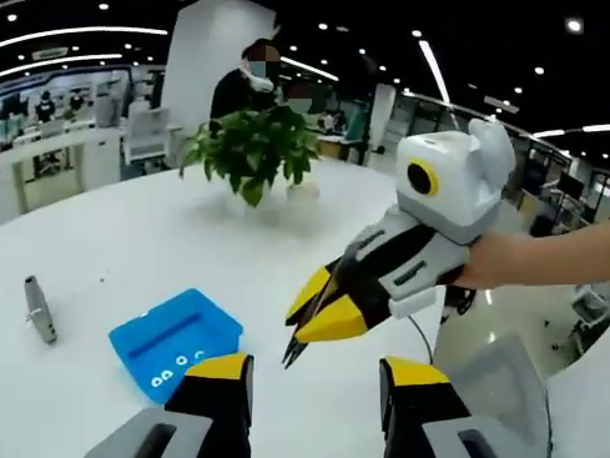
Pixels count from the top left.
Taking depth into account, the spot at pixel (x=172, y=152) and the spot at pixel (x=159, y=246) are 91.5 inches apart.
Taking depth into account, the spot at pixel (x=322, y=29) and the spot at pixel (x=398, y=217) are 180.5 inches apart.
Taking depth into account, the spot at pixel (x=430, y=258) and the spot at pixel (x=140, y=335) are 15.0 inches apart.
In camera coordinates, the spot at pixel (x=322, y=29) has a depth of 134.1 inches.
From the viewpoint of this photo, the spot at pixel (x=430, y=258) is 6.3 inches away.
The distance from the camera to the spot at pixel (x=159, y=246) is 21.5 inches.
Relative to the camera, the spot at pixel (x=140, y=335) sits at a depth of 12.1 inches.
The distance between the camera and the spot at pixel (x=172, y=152) comes out to 96.1 inches.
